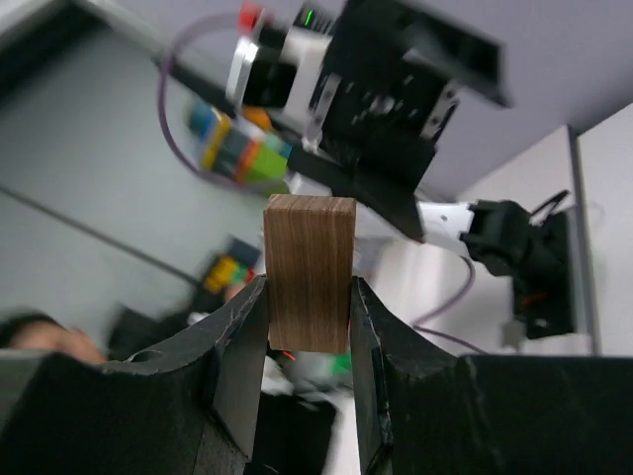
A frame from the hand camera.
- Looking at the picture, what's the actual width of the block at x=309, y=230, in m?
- 0.029 metres
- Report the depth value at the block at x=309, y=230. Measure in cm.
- 12.5 centimetres
